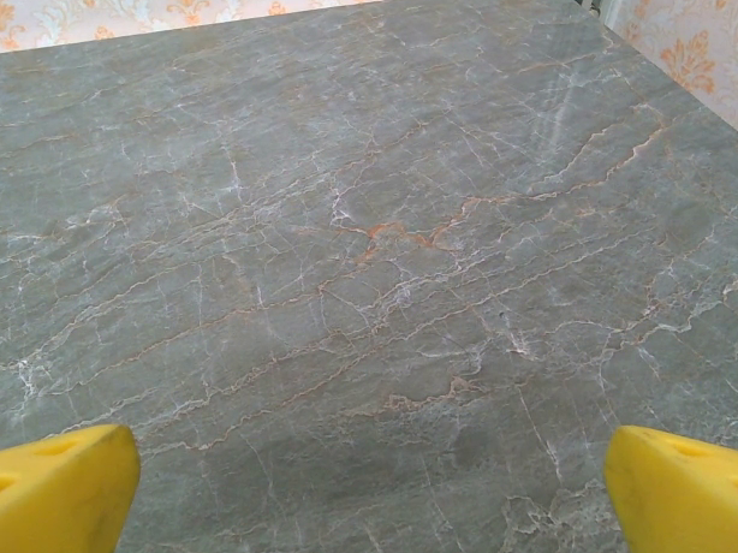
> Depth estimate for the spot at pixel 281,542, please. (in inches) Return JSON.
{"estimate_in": 5.5}
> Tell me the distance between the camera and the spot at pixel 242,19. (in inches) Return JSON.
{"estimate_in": 14.8}
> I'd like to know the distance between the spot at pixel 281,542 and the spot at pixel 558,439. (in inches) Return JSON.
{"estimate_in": 3.7}
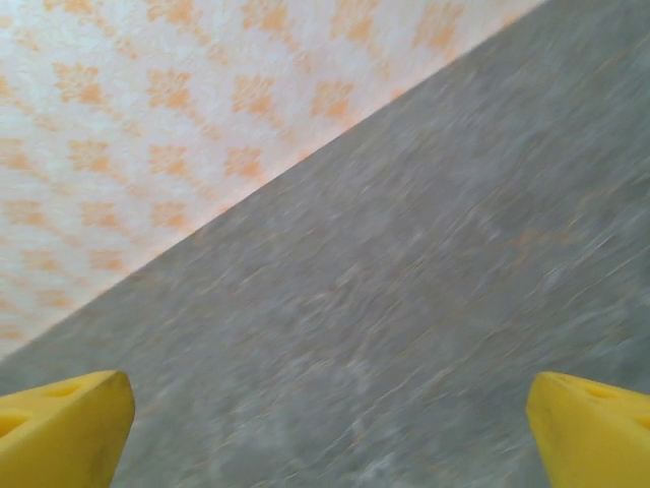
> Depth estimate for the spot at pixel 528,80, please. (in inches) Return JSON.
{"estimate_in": 14.4}
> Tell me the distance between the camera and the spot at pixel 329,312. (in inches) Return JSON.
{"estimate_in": 13.6}
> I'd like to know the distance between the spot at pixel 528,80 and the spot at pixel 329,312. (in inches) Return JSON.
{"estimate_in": 11.1}
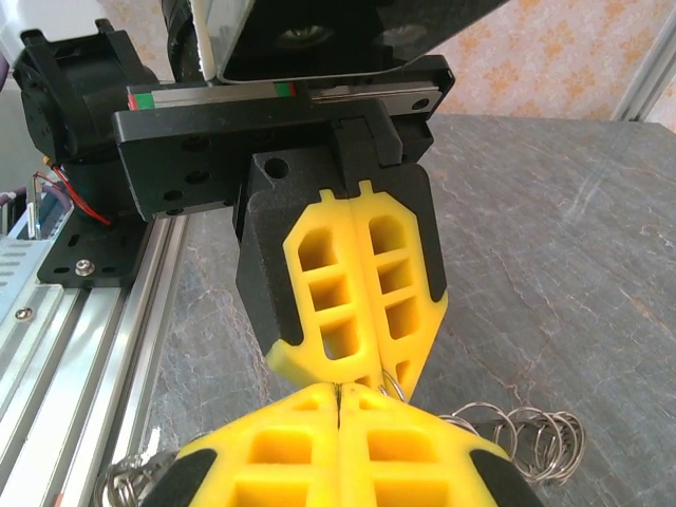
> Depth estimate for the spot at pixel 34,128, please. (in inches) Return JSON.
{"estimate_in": 11.6}
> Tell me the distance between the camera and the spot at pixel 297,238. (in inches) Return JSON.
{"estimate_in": 4.0}
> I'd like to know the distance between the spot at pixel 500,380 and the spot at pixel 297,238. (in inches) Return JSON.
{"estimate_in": 9.6}
